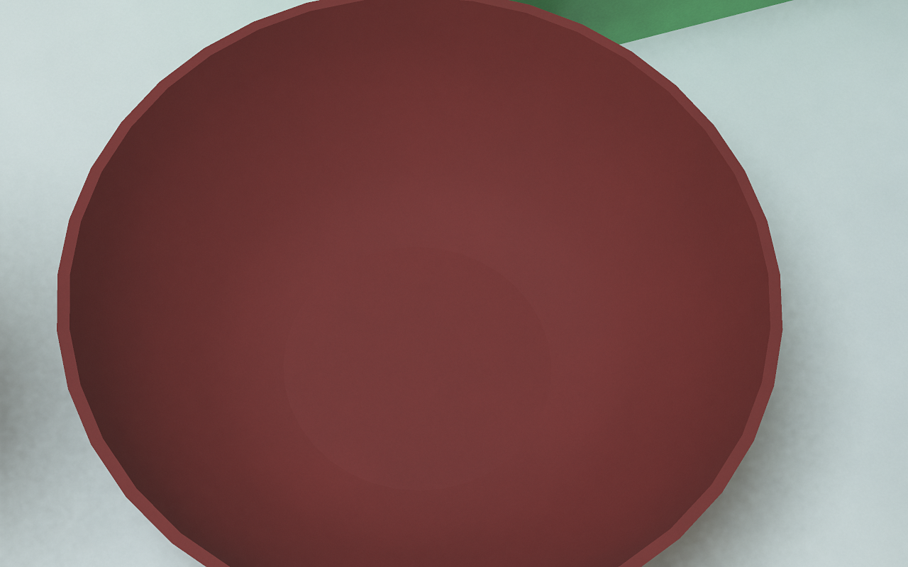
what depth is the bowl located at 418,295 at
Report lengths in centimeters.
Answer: Estimated at 43 centimeters.
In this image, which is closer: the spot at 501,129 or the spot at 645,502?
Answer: I'd say the spot at 645,502.
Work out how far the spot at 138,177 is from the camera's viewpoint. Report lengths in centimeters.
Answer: The spot at 138,177 sits about 39 centimeters away.
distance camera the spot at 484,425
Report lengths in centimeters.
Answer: About 41 centimeters from the camera.
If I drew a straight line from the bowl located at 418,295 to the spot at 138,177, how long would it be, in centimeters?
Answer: That's roughly 9 centimeters.
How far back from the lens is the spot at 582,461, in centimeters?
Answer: Maybe 40 centimeters.
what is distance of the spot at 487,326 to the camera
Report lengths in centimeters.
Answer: It's 42 centimeters away.
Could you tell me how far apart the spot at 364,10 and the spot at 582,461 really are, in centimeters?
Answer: My estimate is 14 centimeters.
